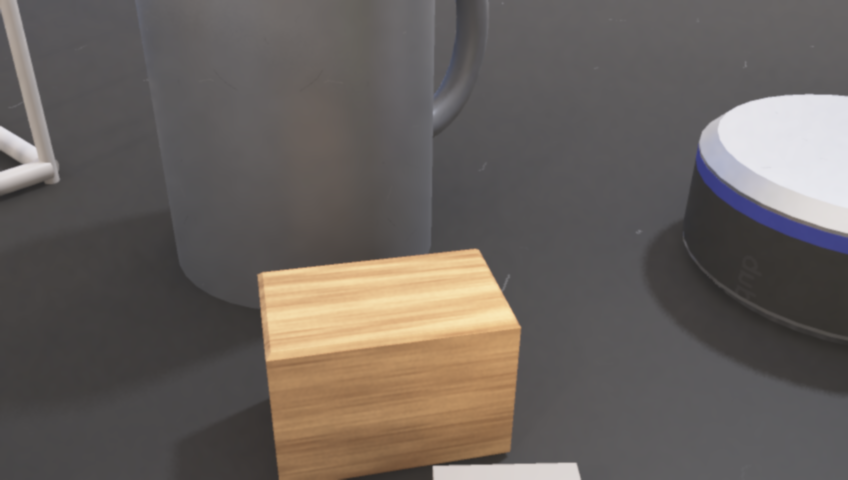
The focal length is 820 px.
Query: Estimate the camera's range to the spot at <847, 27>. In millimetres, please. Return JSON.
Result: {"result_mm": 426}
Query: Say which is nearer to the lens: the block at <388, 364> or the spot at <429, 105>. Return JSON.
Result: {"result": "block at <388, 364>"}
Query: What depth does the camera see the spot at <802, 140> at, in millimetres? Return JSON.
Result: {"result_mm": 213}
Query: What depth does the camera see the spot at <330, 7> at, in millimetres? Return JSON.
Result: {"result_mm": 170}
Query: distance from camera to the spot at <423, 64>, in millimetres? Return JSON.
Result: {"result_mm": 196}
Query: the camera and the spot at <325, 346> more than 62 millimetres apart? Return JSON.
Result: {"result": true}
